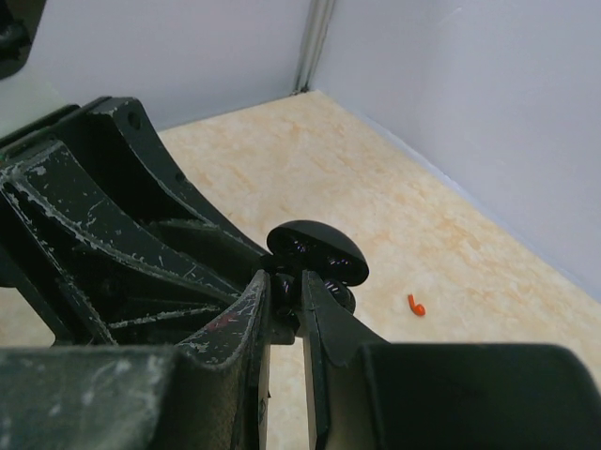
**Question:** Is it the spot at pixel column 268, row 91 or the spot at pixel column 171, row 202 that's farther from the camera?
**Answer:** spot at pixel column 268, row 91

